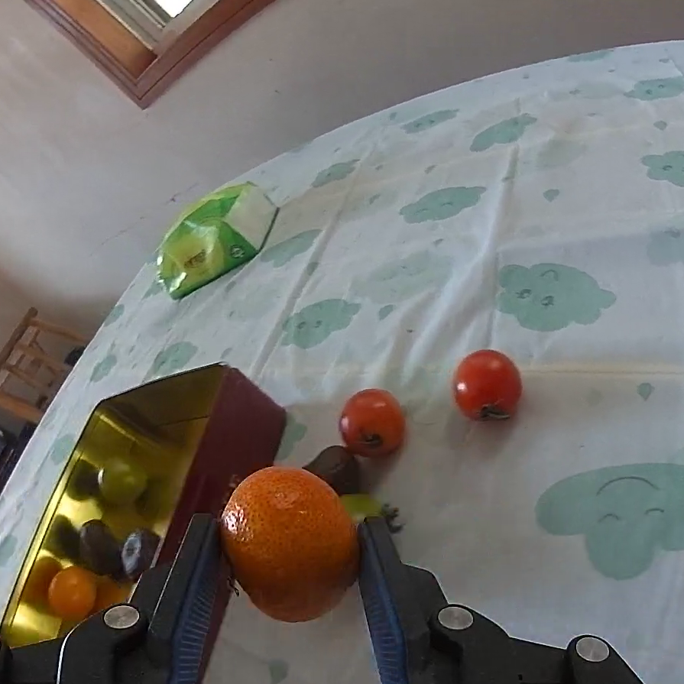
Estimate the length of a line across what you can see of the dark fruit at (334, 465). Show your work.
Physical span ~ 2.4 cm
Edges: (318, 453), (361, 485)
Span in pixels = sqrt((361 - 318)**2 + (485 - 453)**2) = 54 px
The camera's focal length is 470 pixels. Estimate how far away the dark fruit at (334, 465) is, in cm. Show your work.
Distance from the camera = focal length * physical span / span in pixels = 470 * 2.4 / 54 = 20.9 cm
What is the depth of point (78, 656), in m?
0.063
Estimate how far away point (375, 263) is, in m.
0.324
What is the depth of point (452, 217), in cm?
29.9
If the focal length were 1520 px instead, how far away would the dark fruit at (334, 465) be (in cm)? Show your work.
Distance from the camera = focal length * physical span / span in pixels = 1520 * 2.4 / 54 = 67.6 cm
